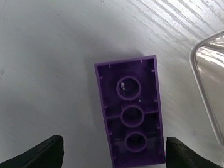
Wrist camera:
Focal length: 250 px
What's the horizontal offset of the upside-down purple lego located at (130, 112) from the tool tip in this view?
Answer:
1.0 centimetres right
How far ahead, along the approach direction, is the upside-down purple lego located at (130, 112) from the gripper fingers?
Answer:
approx. 0.8 centimetres
